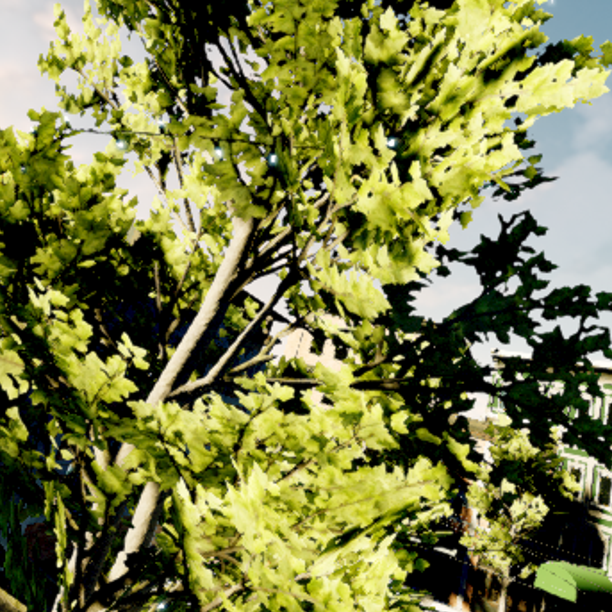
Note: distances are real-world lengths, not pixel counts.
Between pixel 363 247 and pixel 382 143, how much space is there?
1297mm

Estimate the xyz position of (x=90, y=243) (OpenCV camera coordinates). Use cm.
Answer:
(-199, -61, 535)

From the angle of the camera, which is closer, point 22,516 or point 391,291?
point 391,291

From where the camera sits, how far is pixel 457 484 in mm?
34497

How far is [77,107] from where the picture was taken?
962cm

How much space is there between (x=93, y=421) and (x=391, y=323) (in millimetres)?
2457

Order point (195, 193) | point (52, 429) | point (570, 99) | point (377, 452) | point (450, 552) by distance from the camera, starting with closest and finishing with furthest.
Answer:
point (570, 99), point (195, 193), point (52, 429), point (377, 452), point (450, 552)

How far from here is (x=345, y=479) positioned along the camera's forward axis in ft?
14.2

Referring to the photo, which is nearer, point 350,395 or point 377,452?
point 350,395

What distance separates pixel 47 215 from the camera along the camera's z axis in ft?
21.4

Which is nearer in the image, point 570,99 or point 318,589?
point 570,99

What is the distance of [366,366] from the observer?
524 centimetres

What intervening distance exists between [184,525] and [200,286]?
3351 millimetres

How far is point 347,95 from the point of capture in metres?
3.32

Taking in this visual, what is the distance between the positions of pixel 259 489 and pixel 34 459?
216cm

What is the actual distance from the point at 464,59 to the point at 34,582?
13.9ft

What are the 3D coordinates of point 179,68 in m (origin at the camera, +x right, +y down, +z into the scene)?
(-1.51, -2.85, 6.56)

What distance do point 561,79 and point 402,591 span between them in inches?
262

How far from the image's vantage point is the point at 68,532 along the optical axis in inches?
203

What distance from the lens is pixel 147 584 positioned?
791 centimetres

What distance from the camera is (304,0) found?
3.83 m

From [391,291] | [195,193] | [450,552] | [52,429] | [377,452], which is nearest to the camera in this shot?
[391,291]

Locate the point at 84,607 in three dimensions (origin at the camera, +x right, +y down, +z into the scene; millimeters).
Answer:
(-1941, 2610, 5609)
